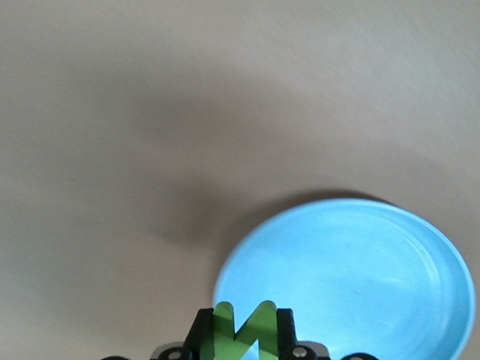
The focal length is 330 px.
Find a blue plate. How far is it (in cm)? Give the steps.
Location: (373, 282)
Endpoints: (243, 239), (473, 323)
Span in pixels = √((473 − 243)² + (323 − 239)²) = 245 px
Actual span ≈ 18.2 cm
Distance = focal length × actual span ÷ span in pixels = 330 × 18.2 ÷ 245 = 24.5 cm
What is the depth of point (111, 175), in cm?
25.1
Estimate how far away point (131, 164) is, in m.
0.247
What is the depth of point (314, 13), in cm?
20.7
